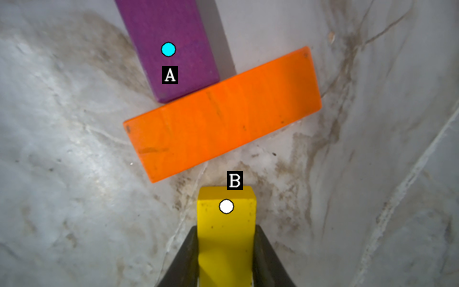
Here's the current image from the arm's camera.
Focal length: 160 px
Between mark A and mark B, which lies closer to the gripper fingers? Mark B.
